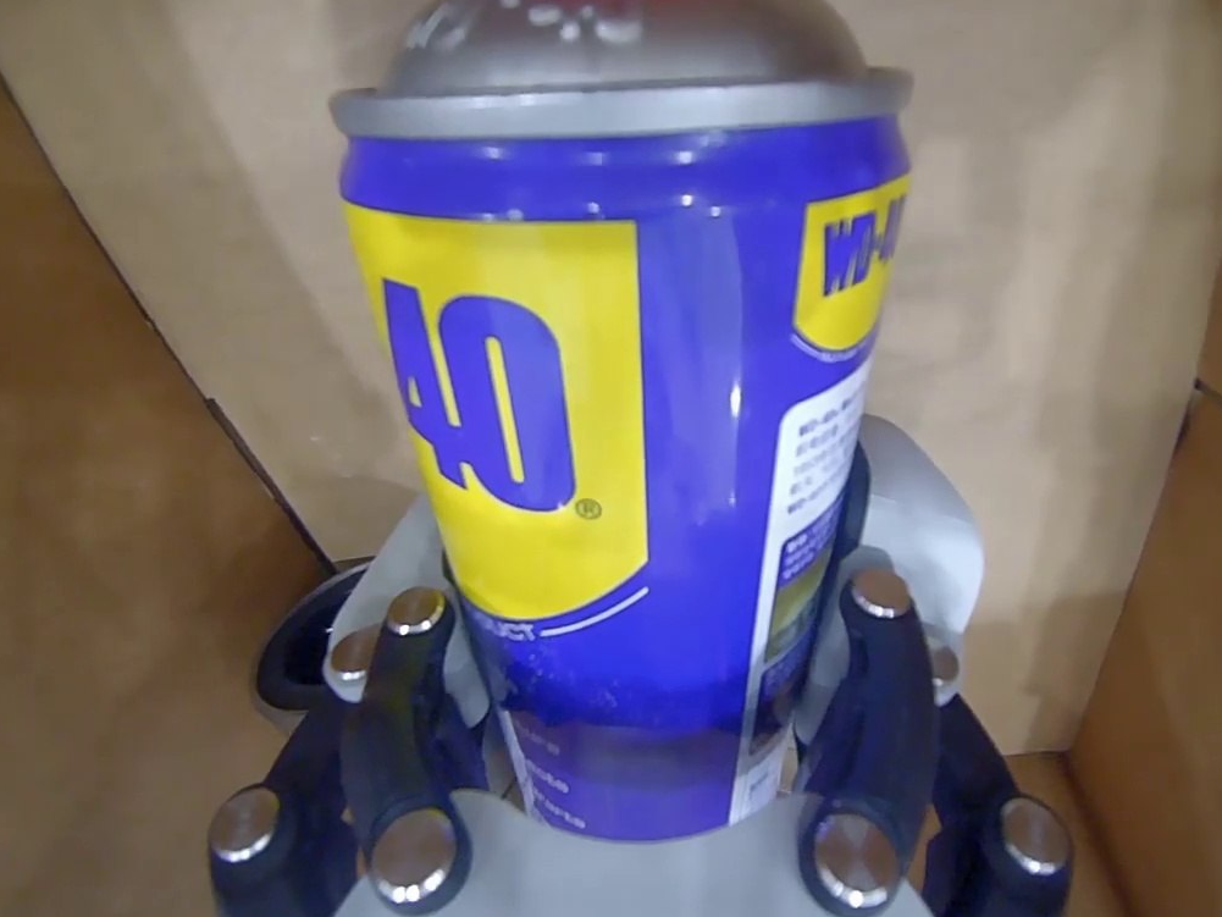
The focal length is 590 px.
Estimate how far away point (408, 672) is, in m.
0.08
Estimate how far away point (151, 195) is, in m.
0.11
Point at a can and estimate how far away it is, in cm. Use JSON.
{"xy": [628, 184], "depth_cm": 4.7}
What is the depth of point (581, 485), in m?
0.06
